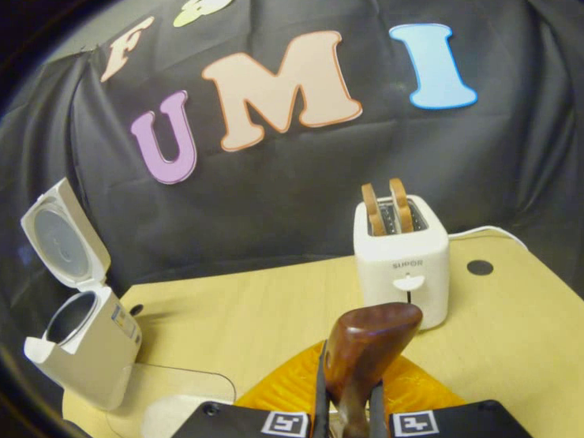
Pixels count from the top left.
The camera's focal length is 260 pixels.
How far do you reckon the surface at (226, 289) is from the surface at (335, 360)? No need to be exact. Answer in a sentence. The distance separating the surface at (226, 289) and the surface at (335, 360) is roughly 22 inches.
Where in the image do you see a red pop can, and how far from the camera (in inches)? I don't see any red pop can in this image.
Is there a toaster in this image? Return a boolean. true
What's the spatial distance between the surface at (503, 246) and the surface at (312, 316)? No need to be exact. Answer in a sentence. As the crow flies, the surface at (503, 246) to the surface at (312, 316) is 17 inches.
